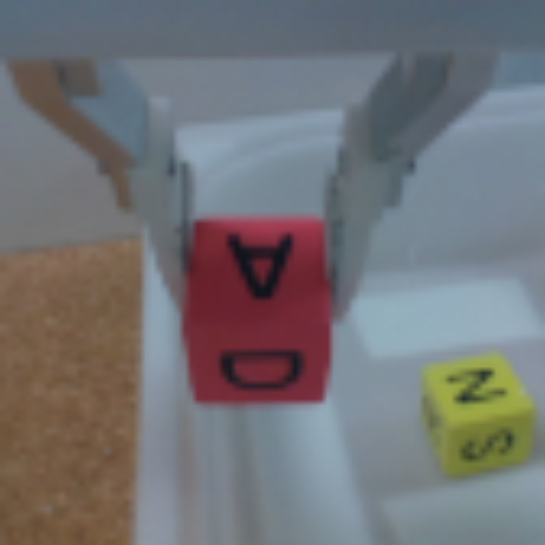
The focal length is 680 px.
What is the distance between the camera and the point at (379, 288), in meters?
0.384
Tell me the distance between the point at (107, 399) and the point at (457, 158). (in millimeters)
221
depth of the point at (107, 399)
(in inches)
13.2
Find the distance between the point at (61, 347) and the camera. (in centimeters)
36.6
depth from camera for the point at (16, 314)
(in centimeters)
38.9
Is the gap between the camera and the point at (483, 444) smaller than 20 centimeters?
No
